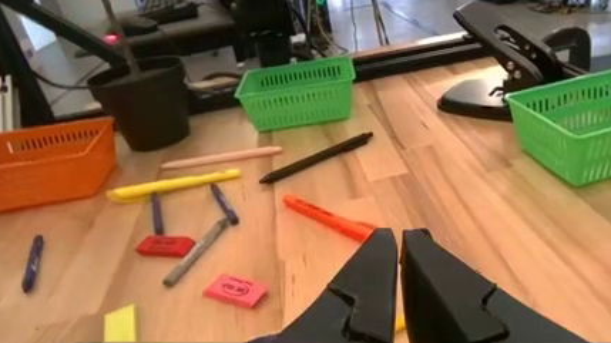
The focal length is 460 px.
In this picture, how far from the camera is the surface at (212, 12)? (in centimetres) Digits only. 110.5
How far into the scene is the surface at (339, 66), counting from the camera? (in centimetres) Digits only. 64.8
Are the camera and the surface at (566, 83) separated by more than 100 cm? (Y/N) N
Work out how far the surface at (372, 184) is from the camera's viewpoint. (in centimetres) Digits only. 44.9
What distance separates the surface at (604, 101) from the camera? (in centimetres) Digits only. 44.5
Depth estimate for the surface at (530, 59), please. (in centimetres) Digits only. 52.5
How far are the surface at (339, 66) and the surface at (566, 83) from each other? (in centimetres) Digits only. 30.7
